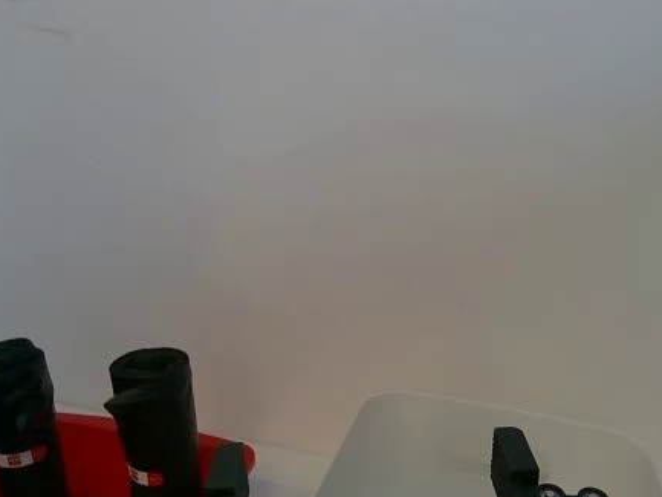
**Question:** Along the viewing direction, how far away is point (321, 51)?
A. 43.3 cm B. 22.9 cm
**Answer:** A. 43.3 cm

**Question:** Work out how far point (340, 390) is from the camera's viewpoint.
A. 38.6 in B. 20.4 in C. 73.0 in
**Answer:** B. 20.4 in

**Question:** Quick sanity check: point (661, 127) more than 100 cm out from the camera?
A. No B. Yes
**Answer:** A. No

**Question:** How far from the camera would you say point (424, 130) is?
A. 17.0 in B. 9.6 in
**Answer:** A. 17.0 in

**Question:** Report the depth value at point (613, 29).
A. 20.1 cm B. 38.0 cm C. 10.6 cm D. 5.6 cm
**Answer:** B. 38.0 cm

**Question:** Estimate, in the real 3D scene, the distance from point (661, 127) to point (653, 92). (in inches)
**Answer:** 0.9 in

